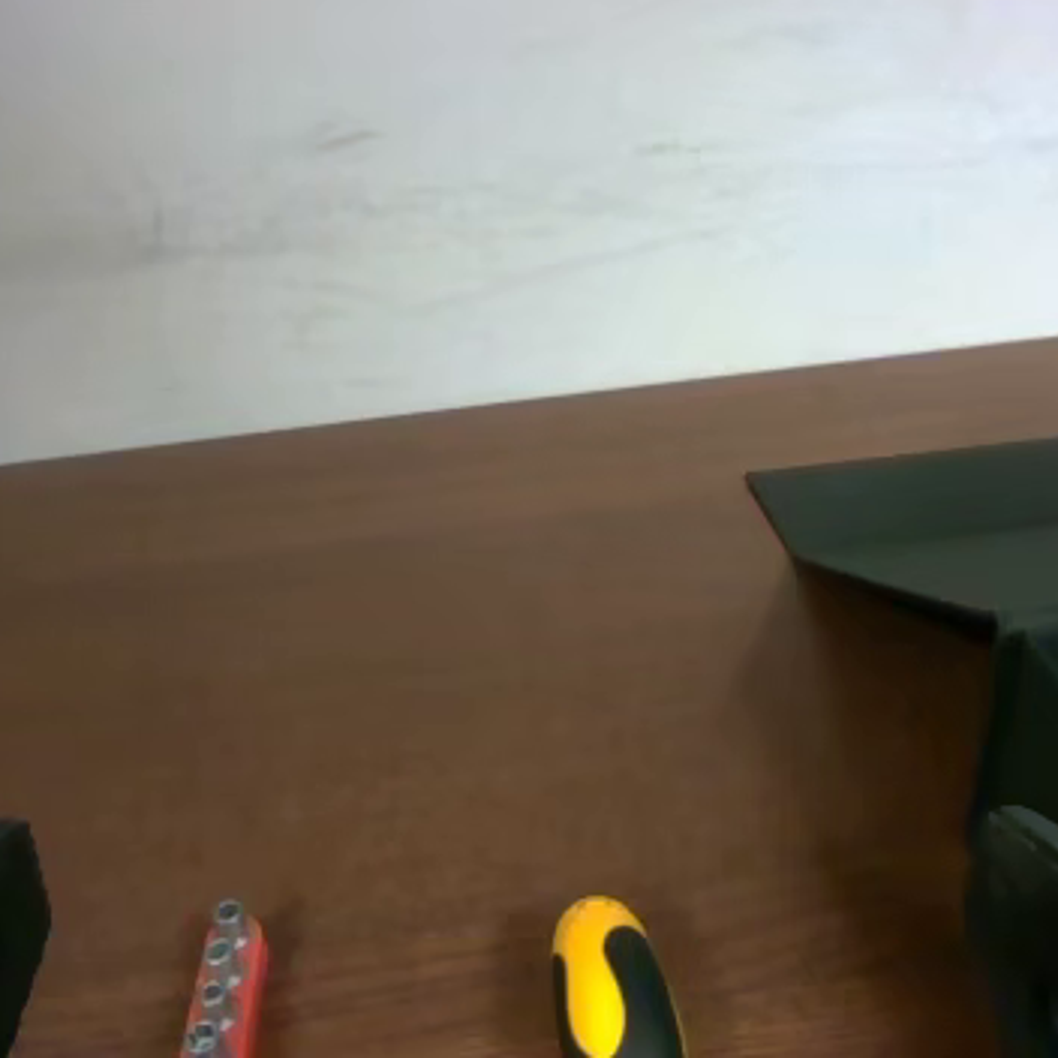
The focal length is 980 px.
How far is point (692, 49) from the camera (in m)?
0.546
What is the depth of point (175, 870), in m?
0.324
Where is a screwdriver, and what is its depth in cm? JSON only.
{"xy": [617, 1014], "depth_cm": 23.3}
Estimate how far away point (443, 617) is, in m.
0.439
